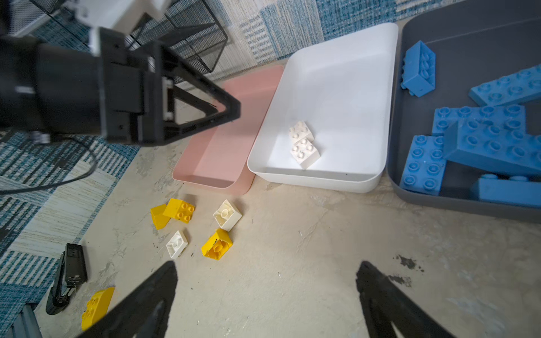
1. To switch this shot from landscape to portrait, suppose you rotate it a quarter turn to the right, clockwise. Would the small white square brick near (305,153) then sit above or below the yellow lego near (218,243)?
Below.
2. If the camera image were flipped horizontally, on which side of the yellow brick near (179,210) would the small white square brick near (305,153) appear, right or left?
Left.
